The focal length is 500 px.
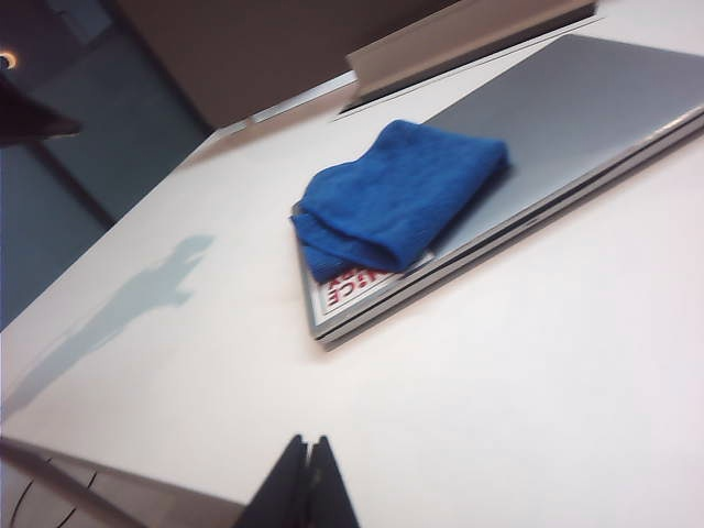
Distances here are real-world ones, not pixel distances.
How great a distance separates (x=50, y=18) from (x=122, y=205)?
3.562 feet

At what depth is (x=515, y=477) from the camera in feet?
0.685

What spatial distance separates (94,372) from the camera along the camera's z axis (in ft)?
1.681

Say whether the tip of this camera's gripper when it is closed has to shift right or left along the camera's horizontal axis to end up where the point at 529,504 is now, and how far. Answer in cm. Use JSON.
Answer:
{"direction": "right", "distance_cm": 7.6}

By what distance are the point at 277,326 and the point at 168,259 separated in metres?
0.332

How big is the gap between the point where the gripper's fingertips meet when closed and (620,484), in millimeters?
147

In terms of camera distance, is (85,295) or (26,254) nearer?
(85,295)

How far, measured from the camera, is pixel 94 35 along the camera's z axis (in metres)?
2.984

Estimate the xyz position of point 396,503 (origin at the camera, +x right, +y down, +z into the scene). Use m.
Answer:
(0.017, 0.109, 0.228)

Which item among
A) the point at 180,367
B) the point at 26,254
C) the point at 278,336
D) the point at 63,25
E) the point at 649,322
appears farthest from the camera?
the point at 63,25

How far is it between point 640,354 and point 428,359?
0.107 meters

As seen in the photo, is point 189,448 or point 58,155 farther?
point 58,155

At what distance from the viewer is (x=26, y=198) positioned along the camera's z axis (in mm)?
2605

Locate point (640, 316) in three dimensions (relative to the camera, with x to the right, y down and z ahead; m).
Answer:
(0.132, 0.025, 0.235)

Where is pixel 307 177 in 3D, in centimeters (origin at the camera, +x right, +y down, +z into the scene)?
(-6.4, -10.6, 62.6)

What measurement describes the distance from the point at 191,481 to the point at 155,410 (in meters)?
0.104

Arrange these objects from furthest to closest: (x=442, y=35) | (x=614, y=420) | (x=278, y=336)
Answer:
(x=442, y=35) → (x=278, y=336) → (x=614, y=420)

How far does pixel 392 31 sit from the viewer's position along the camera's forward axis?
0.781m

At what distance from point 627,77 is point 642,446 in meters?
0.283

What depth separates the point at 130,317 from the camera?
57.7 centimetres

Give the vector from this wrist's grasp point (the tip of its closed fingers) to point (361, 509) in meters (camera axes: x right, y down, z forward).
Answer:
(0.010, 0.078, 0.139)

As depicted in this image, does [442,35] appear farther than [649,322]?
Yes

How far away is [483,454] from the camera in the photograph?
0.224 meters

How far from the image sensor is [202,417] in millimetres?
355

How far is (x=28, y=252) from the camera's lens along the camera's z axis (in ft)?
8.490

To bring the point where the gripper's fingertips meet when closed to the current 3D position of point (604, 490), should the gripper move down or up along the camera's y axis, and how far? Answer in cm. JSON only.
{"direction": "down", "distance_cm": 4.8}

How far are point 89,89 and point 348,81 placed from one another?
8.624ft
